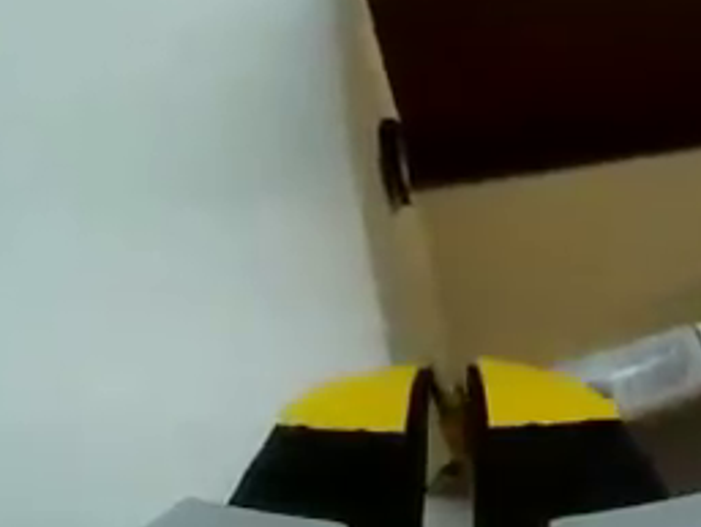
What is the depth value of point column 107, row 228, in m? 0.237 m from the camera.
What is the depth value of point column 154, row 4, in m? 0.311 m from the camera.
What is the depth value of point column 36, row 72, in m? 0.283 m from the camera.
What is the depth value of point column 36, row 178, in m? 0.249 m from the camera.
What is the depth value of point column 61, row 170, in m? 0.251 m from the camera.
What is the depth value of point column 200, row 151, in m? 0.257 m from the camera.
